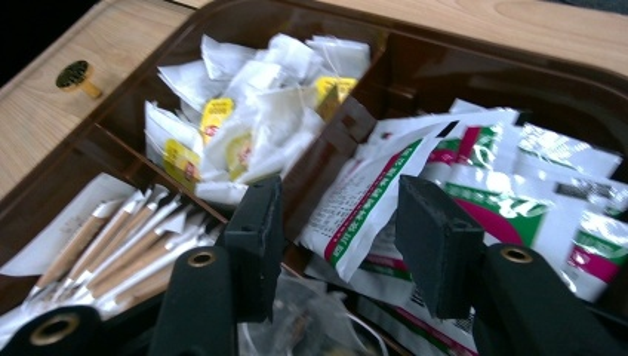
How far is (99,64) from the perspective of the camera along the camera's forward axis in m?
0.321

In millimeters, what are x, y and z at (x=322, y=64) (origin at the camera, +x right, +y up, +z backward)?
(5, 66, -187)

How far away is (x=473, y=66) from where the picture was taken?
149mm

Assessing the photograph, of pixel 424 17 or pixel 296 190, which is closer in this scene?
pixel 296 190

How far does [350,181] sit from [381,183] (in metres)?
0.023

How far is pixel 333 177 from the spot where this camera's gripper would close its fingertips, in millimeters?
60

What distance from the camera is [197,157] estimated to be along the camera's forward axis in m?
0.178

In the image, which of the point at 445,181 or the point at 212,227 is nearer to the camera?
the point at 445,181

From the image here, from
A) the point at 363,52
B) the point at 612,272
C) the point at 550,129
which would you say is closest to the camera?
the point at 612,272

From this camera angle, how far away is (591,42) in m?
0.197

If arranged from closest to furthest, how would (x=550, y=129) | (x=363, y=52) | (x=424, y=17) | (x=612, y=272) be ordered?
(x=612, y=272) < (x=550, y=129) < (x=363, y=52) < (x=424, y=17)

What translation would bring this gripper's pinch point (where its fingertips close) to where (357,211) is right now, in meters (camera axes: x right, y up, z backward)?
(0.011, -0.008, -0.029)

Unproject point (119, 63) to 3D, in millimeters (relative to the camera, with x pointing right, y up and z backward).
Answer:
(-190, 112, -313)

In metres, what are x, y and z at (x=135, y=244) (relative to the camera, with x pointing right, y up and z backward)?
(-0.091, -0.034, -0.163)

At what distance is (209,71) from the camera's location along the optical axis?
0.668 feet

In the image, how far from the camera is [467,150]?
0.455ft

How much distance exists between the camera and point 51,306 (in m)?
0.164

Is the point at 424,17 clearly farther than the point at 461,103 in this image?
Yes

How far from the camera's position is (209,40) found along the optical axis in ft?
0.707

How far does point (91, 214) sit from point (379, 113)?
6.95 inches

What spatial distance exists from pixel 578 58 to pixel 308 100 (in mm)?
168

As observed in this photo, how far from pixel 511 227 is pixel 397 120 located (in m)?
0.090

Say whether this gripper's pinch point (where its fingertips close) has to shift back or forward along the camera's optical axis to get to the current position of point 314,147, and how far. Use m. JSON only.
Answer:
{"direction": "forward", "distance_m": 0.040}

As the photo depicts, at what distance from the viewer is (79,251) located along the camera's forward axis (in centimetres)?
17.7

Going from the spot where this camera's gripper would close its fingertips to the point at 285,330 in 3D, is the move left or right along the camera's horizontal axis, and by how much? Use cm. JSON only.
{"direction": "left", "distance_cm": 1.9}

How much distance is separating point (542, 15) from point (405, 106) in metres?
0.121

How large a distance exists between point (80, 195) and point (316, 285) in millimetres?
145
